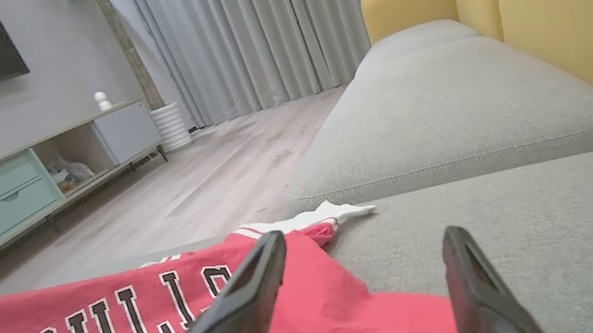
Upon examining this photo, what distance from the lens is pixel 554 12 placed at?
0.79m

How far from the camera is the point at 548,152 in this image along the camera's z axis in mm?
479

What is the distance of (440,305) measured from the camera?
20.0 centimetres

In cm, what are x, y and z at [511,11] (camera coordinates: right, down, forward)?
(66.9, -48.9, 117.6)

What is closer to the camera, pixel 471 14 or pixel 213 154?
pixel 471 14

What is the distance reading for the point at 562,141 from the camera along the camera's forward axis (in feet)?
1.56

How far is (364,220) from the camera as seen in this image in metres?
0.37

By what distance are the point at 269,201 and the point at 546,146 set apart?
3.982ft

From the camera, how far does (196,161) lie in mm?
2799

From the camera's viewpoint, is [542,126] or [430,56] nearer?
[542,126]

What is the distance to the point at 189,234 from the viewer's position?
5.221ft

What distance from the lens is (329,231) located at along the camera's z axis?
34.7 centimetres

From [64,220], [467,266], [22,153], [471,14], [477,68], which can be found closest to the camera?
[467,266]

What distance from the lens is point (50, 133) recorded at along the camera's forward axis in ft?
7.94

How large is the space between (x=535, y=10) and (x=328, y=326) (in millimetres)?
1042

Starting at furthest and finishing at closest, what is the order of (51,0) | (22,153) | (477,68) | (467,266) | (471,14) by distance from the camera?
(51,0) → (22,153) → (471,14) → (477,68) → (467,266)

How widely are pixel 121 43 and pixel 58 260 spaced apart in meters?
1.95

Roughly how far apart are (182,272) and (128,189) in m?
2.67

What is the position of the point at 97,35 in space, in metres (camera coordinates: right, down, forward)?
(-1.516, -1.001, 3.364)

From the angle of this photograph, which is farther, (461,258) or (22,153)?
(22,153)

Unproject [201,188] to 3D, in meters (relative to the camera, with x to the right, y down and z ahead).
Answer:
(-0.495, 0.122, 2.149)

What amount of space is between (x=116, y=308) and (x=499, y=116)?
535 mm

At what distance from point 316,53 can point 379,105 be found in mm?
2995
